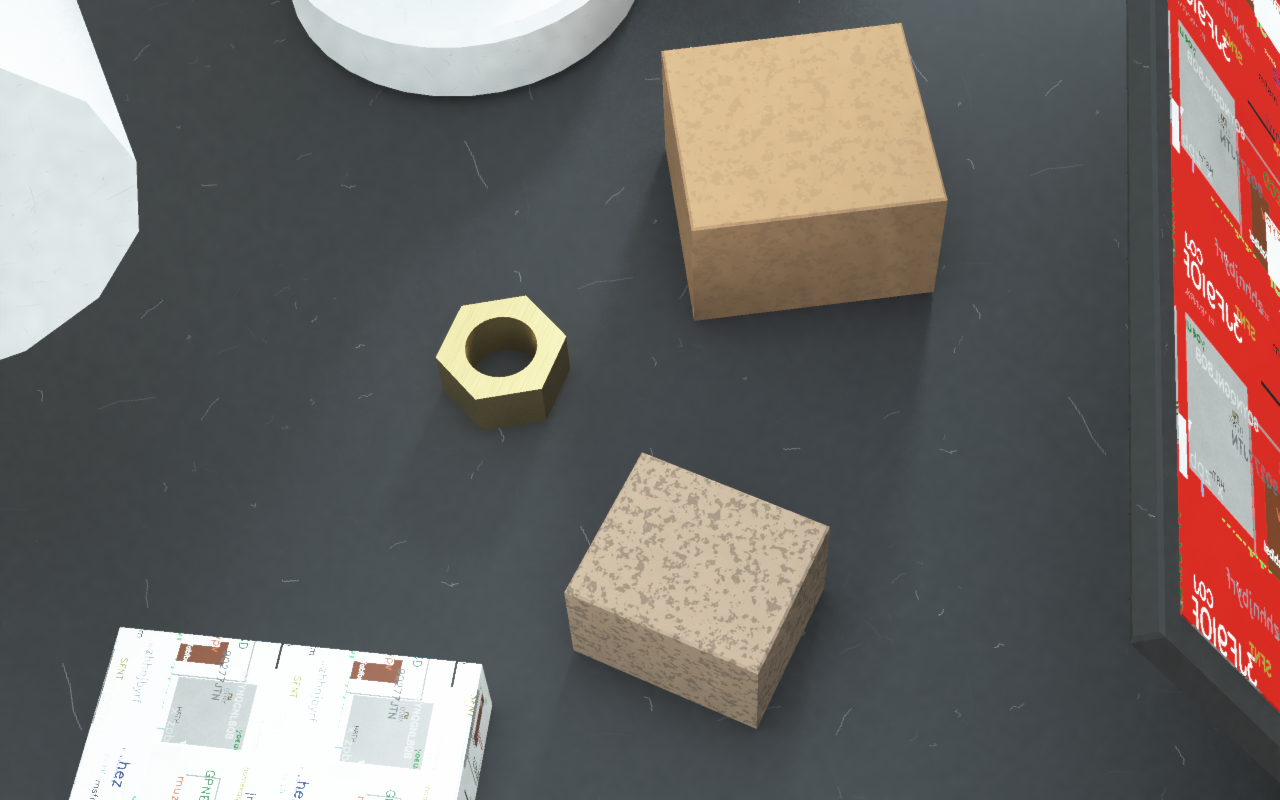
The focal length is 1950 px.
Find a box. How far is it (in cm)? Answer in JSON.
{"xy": [802, 171], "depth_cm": 65.0}
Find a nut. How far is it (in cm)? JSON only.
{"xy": [493, 336], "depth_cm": 67.2}
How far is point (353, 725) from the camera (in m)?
0.574
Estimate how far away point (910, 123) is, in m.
0.659
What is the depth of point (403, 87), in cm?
73.8
